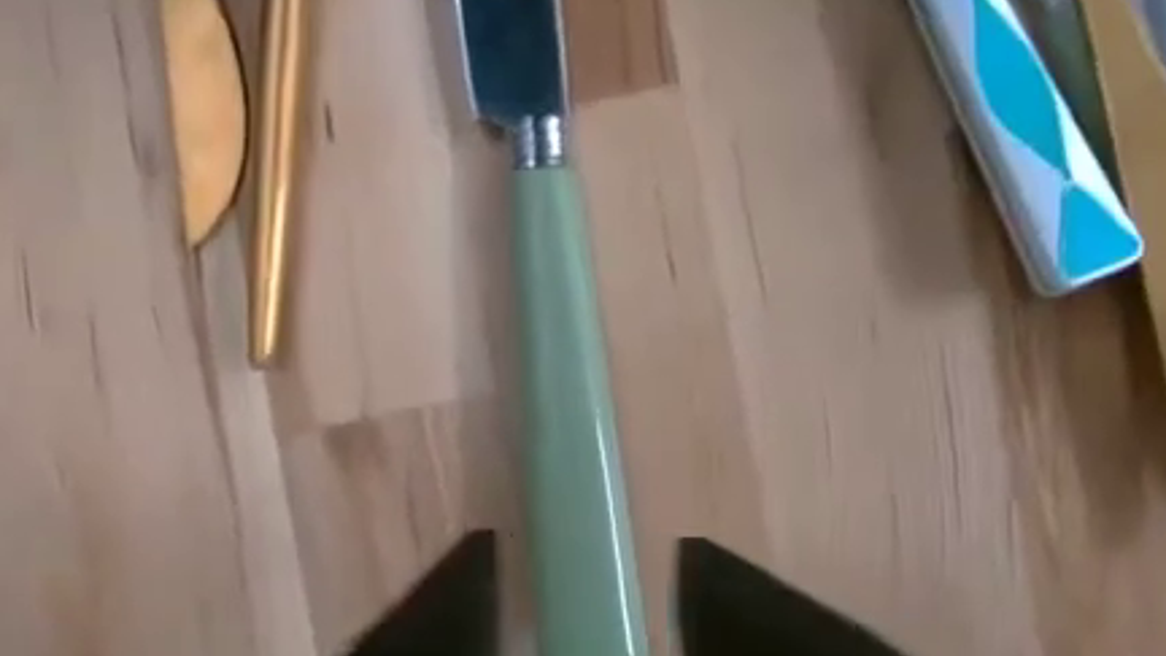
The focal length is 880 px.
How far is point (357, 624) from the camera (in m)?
0.166
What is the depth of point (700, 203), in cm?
15.8
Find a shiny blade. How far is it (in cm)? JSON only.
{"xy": [519, 79], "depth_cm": 15.8}
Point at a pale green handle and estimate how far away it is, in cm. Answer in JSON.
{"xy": [578, 511], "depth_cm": 15.7}
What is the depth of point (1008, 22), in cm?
13.9
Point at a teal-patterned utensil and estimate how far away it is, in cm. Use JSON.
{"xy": [1070, 228], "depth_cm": 13.8}
